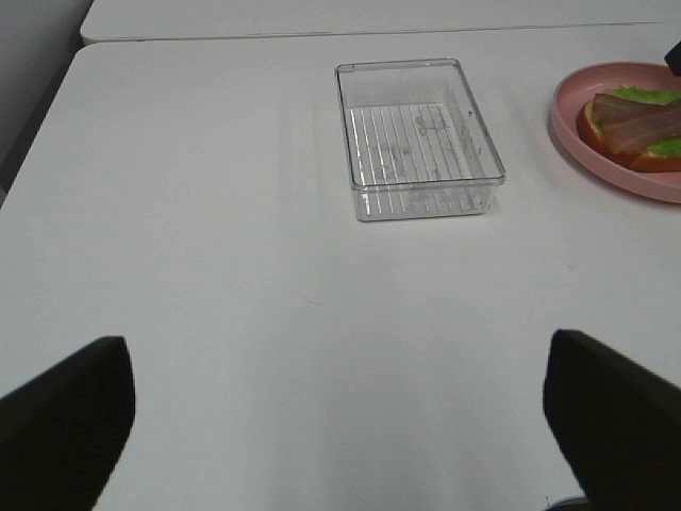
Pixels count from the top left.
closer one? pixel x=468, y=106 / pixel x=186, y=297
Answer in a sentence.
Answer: Between pixel x=186, y=297 and pixel x=468, y=106, the nearer to the camera turns out to be pixel x=186, y=297.
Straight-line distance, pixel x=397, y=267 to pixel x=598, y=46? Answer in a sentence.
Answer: In the real scene, pixel x=397, y=267 and pixel x=598, y=46 are separated by 45.1cm, point to point.
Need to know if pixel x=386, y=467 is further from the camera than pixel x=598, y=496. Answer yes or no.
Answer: Yes.
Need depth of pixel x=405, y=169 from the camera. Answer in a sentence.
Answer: The camera is separated from pixel x=405, y=169 by 52.6cm.
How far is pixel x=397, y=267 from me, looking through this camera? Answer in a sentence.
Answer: The camera is separated from pixel x=397, y=267 by 44.5cm.
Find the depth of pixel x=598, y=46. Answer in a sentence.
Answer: Seen from the camera, pixel x=598, y=46 lies at a depth of 67.5cm.
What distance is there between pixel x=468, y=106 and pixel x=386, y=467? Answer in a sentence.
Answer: The distance separating pixel x=468, y=106 and pixel x=386, y=467 is roughly 35.4cm.
